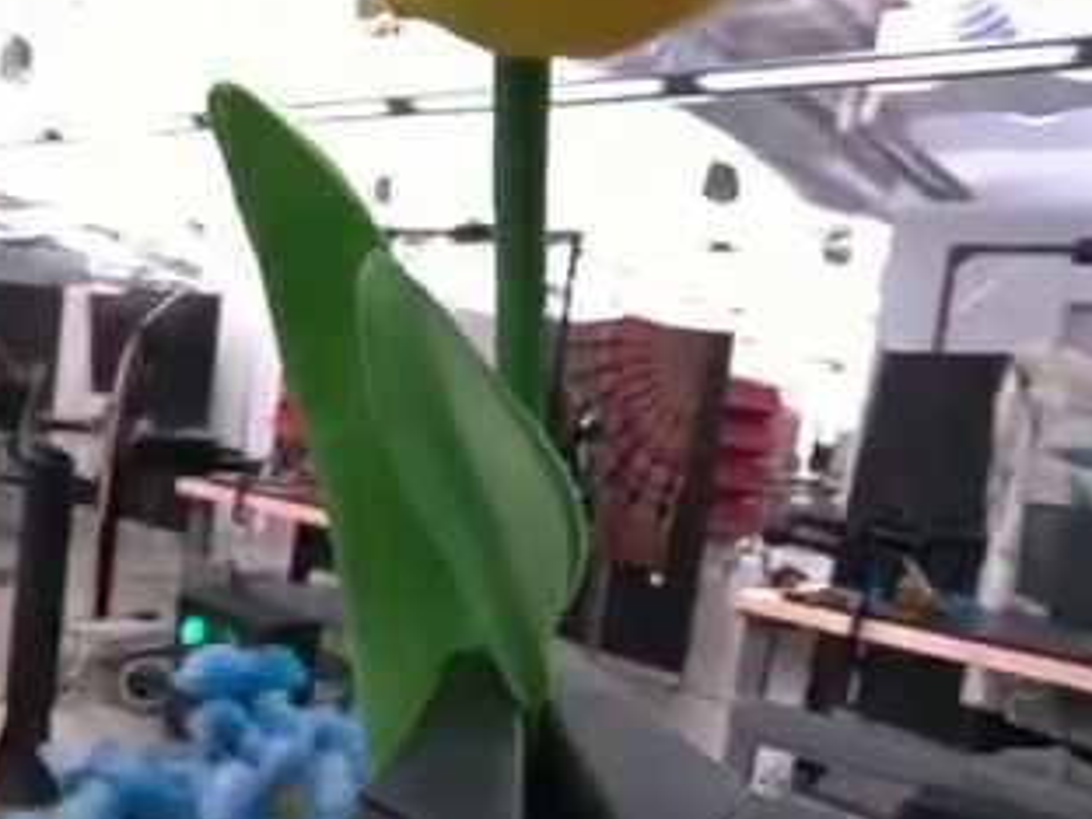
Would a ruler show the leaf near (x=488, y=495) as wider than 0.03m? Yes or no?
No.
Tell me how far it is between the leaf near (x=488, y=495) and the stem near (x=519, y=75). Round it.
Around 0.04m.
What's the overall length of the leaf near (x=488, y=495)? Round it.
Around 0.04m.
